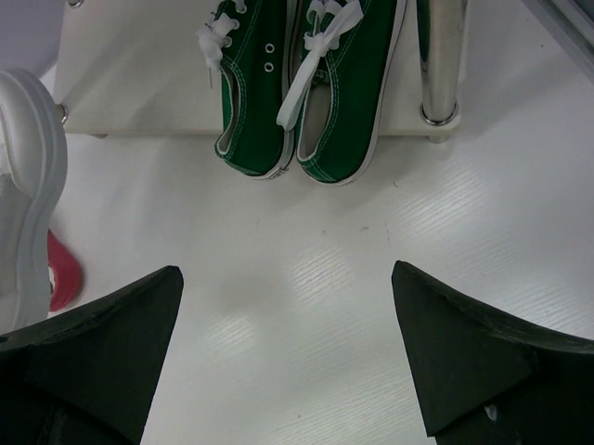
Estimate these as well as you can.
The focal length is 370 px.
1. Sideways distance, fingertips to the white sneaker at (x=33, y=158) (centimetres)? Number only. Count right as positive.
-21.2
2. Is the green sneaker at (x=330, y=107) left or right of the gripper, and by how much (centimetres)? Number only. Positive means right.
3.2
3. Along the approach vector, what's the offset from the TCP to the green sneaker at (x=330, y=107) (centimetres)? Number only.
17.7
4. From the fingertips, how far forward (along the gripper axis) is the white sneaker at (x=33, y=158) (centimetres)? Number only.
15.4
